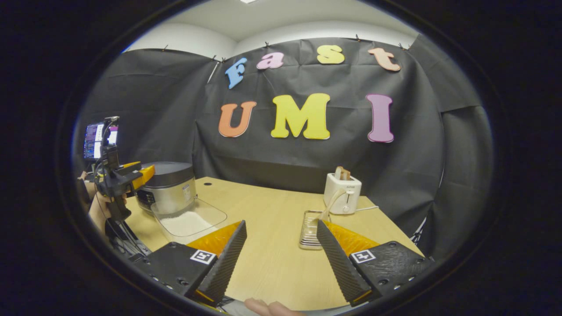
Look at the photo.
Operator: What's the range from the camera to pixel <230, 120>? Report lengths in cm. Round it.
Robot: 95
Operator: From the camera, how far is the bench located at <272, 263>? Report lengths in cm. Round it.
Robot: 27
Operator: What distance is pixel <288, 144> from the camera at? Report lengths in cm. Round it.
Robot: 82
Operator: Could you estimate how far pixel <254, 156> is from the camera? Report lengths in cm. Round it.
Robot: 90
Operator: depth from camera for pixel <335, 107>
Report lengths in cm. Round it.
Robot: 68
